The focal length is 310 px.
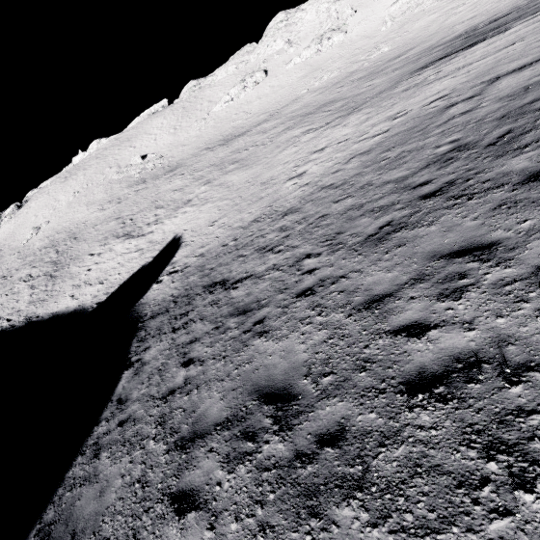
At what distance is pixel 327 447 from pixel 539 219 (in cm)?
491

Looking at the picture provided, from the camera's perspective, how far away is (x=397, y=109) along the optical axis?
18.2m

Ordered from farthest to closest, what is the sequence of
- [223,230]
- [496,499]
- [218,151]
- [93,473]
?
[218,151] → [223,230] → [93,473] → [496,499]

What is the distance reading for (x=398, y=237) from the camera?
7.23m

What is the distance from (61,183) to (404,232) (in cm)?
7547

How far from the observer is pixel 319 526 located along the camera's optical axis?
3207 mm

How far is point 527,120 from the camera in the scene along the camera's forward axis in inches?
326

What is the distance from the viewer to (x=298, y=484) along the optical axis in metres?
3.71

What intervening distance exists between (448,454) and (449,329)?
178 cm

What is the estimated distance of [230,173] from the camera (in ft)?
104

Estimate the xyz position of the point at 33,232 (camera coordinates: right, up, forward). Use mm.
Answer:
(-40715, 6476, 52345)

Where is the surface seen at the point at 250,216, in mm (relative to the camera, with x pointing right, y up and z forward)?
(-1293, 3504, 19882)

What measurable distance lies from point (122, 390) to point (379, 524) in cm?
879

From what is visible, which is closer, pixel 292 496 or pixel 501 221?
pixel 292 496

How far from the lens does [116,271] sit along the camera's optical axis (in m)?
26.6

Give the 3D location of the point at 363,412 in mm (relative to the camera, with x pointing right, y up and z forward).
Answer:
(1198, -1827, 4049)

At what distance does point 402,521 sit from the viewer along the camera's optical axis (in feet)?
9.38

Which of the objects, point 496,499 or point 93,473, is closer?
point 496,499

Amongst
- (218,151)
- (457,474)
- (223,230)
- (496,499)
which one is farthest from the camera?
(218,151)

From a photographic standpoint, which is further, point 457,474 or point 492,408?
point 492,408

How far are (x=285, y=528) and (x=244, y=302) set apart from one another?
22.0ft

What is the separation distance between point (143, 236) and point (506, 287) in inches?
1213

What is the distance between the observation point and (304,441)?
4.18 meters
